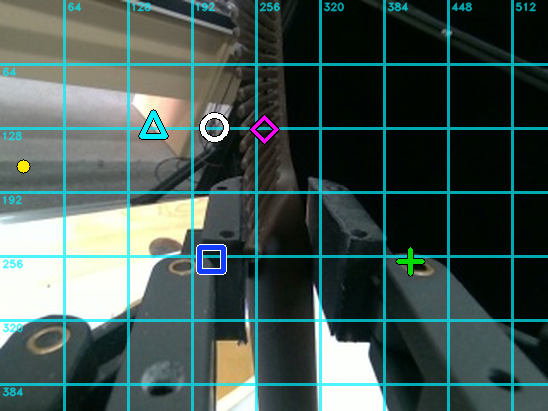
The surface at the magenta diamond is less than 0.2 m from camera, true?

Yes

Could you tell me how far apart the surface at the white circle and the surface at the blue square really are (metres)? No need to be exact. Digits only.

2.0

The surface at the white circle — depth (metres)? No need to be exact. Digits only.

2.0

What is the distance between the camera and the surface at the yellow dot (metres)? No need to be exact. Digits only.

1.4

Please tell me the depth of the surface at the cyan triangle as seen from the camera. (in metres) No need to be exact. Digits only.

2.1

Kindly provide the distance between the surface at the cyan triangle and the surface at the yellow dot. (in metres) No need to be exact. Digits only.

0.9

